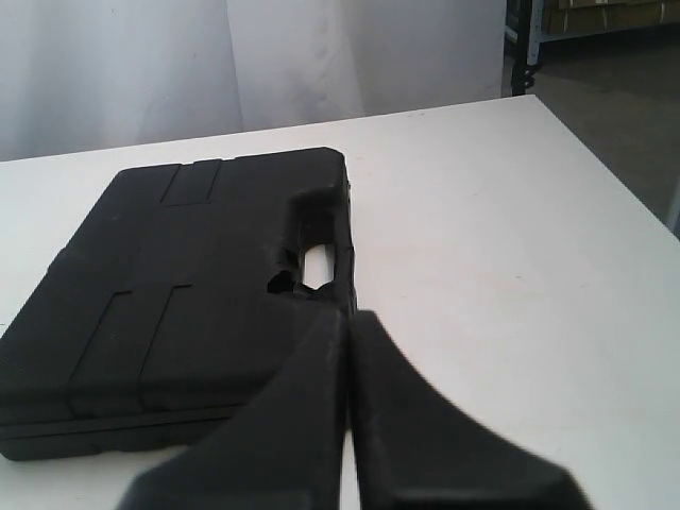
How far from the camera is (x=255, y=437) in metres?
0.07

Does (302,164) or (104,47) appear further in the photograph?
(104,47)

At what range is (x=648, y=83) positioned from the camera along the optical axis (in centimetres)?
240.5

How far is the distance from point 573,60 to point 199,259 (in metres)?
2.87

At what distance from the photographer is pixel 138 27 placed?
719mm

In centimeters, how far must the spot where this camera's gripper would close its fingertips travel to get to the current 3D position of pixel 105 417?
21.6

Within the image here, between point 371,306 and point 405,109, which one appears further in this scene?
point 405,109

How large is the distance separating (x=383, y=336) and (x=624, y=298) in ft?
1.07

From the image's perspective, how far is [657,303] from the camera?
14.13 inches

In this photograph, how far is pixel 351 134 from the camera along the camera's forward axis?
0.64m

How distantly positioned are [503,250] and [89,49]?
629mm

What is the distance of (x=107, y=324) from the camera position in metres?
0.31

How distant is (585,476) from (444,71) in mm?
651

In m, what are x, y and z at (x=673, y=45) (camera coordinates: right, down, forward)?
(1.741, -0.980, 2.751)

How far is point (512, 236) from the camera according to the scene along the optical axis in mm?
436

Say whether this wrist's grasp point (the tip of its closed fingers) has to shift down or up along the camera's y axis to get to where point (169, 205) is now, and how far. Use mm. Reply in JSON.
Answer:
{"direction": "up", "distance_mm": 56}

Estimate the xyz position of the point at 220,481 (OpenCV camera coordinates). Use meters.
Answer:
(-0.012, 0.025, 0.054)

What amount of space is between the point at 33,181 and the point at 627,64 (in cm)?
277.9

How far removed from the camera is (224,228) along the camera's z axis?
388mm

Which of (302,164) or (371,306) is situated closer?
(371,306)

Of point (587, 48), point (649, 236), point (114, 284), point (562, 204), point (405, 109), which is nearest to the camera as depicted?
point (114, 284)

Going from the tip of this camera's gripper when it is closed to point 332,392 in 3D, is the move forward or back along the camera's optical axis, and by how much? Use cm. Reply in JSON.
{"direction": "back", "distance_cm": 3.9}

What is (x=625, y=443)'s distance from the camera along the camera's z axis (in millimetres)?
280

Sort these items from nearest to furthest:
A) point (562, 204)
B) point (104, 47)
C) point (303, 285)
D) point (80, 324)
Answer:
point (80, 324) < point (303, 285) < point (562, 204) < point (104, 47)

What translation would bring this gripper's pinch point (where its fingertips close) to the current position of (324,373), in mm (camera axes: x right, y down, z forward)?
(-4, -10, -33)

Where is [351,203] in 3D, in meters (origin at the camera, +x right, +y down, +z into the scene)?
(0.012, -0.029, 0.505)

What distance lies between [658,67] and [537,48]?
56.5 cm
